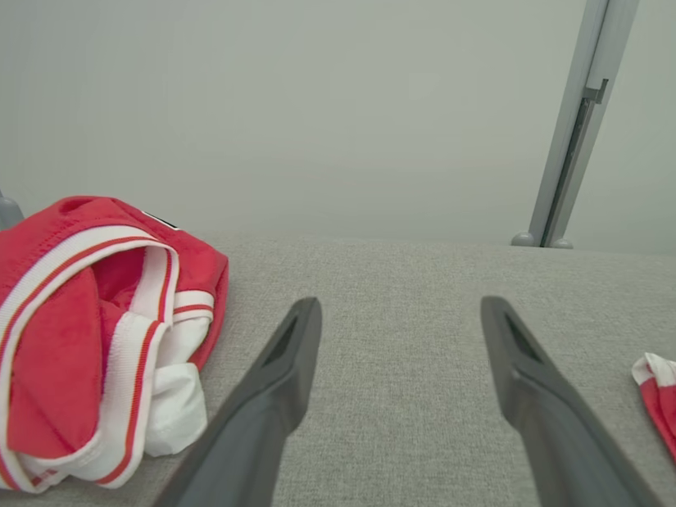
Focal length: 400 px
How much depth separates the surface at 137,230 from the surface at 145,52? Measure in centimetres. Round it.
42
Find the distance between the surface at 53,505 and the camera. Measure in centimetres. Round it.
18
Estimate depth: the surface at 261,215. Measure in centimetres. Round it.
77
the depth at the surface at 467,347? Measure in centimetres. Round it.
25
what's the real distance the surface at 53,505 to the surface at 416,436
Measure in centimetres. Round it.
16
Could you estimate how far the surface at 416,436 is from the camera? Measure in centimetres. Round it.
19
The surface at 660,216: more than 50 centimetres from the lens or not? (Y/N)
Y
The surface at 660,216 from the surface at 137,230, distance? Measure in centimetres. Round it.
77
